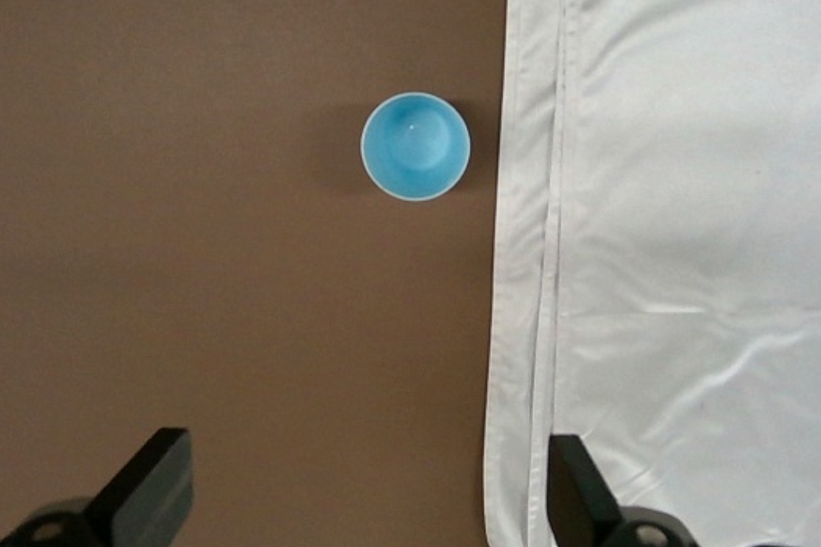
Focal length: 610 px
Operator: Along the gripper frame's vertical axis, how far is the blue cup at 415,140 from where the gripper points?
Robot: The gripper should go 10.8 cm up.
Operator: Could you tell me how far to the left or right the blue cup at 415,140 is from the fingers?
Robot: My estimate is 1.5 cm right.
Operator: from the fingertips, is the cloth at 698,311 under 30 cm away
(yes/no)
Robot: no
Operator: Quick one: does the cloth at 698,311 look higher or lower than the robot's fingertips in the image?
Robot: The cloth at 698,311 is higher in the image.
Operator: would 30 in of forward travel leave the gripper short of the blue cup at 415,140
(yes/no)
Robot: no
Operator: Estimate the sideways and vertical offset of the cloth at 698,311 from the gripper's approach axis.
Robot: Move the gripper 26.1 cm right and 3.8 cm down.
